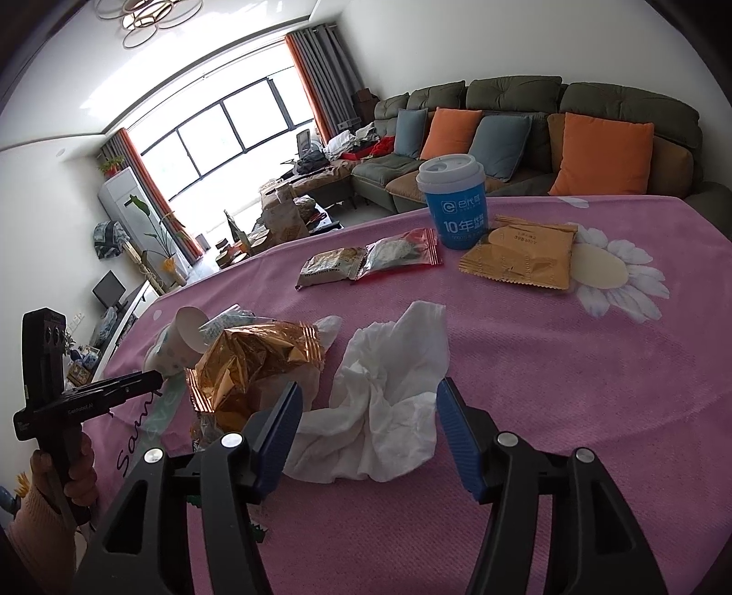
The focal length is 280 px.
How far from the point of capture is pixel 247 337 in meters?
0.144

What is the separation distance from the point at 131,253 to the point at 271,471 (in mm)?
3502

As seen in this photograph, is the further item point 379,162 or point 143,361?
point 379,162

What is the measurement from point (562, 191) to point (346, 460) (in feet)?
3.817

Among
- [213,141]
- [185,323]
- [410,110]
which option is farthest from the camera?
[213,141]

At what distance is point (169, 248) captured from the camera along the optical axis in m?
2.762

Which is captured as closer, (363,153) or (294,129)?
(363,153)

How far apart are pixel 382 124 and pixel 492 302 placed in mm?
2831

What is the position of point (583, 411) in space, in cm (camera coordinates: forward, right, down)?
(10.7, 11.0, 4.8)

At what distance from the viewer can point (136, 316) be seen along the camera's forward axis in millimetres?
1899

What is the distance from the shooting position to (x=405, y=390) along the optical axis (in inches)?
5.62

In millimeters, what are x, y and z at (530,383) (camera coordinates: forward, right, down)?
(130, 87, 35)

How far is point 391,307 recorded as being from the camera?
0.683 ft

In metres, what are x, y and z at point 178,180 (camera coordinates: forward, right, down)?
(3.564, -3.252, -2.346)

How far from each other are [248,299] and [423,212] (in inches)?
8.56

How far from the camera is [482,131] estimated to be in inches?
44.42

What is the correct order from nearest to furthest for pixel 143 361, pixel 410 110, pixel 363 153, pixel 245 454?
pixel 245 454 < pixel 143 361 < pixel 410 110 < pixel 363 153

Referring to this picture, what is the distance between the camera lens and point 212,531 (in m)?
0.039

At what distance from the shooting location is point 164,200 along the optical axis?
2690 mm

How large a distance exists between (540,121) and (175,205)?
5.021 meters

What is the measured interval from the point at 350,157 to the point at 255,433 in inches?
106.51

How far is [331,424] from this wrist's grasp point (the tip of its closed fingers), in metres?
0.026

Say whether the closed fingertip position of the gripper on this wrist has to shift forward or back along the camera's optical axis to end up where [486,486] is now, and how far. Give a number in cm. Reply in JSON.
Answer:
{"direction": "back", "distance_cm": 7.0}

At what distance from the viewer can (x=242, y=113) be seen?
340.5 centimetres

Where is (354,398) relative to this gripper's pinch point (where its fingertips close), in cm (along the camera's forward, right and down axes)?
(1.1, -0.8, 0.5)

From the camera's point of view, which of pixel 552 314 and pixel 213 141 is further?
pixel 213 141

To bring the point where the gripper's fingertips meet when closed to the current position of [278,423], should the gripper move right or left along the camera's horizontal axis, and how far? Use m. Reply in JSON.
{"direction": "left", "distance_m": 0.031}
